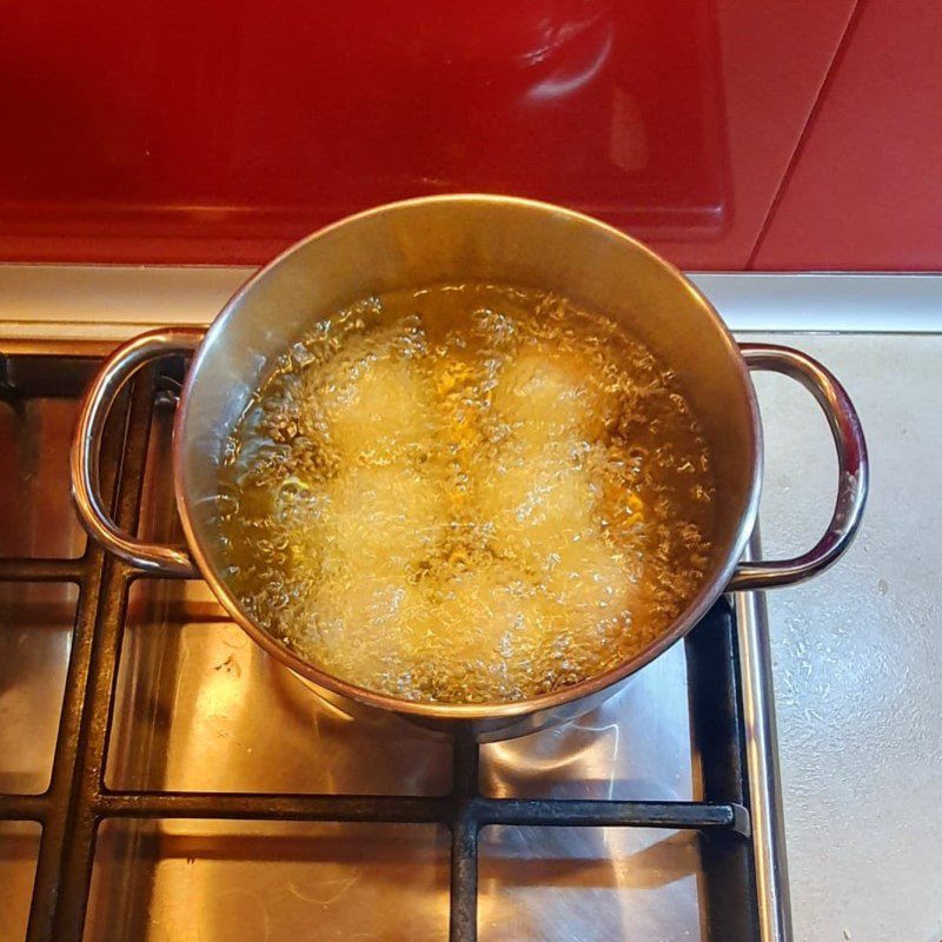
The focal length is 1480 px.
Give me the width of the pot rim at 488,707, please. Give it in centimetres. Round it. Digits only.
19
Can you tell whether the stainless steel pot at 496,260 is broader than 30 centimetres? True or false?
false
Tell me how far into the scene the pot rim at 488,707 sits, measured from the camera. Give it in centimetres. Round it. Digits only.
48
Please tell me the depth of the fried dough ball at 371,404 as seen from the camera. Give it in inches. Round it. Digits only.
23
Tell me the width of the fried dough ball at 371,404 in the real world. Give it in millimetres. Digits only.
48
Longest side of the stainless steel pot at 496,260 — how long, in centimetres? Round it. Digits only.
28
